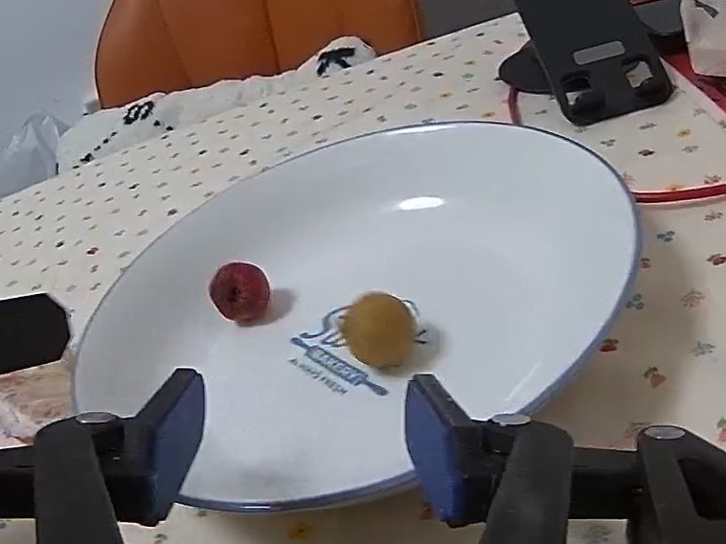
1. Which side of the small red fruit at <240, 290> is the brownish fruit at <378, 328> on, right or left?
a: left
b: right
b: right
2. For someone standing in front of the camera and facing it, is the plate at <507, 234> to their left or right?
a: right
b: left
b: left
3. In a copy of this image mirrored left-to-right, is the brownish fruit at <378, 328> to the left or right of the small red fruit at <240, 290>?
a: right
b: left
b: left
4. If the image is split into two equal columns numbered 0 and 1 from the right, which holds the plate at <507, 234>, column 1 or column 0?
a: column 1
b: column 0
b: column 0
